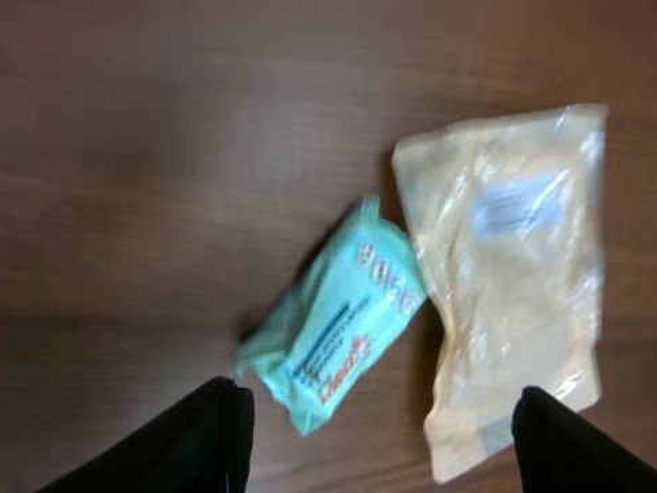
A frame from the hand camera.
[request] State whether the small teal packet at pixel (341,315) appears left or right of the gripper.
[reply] Looks like left.
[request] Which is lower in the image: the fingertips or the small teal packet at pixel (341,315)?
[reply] The fingertips are lower in the image.
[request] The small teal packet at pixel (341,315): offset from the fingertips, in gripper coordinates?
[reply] Move the gripper 0.9 in left, 2.9 in down and 5.4 in forward.
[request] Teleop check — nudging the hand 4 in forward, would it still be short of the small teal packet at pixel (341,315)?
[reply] yes
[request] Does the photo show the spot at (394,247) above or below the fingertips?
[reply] The spot at (394,247) appears above the fingertips in the photo.
